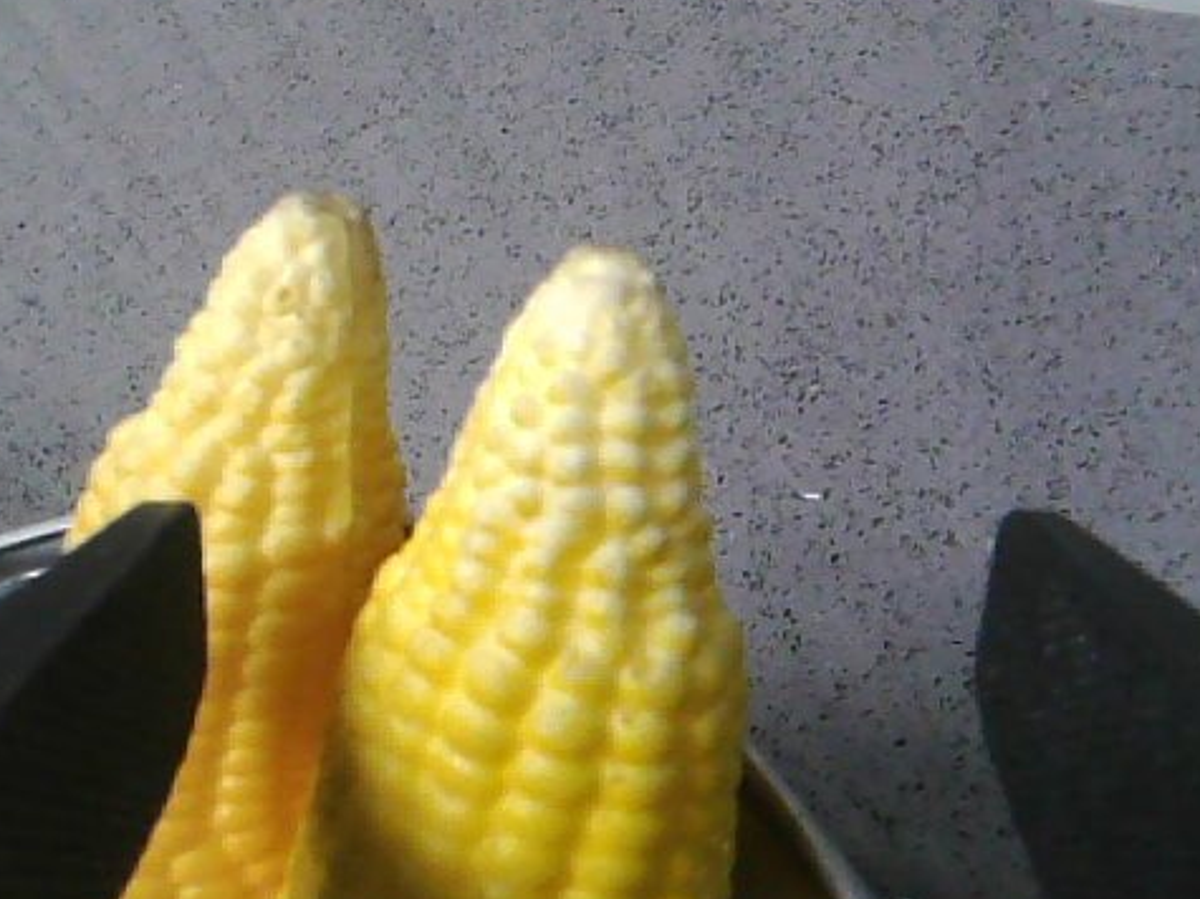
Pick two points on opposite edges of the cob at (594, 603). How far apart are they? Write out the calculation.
True size ≈ 3.4 cm
Opposite edges: (375, 584), (730, 616)
Apparent size = √((730 − 375)² + (616 − 584)²) = 356 px
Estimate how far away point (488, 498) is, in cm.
11.0
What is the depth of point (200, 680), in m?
0.114
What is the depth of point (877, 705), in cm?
27.1
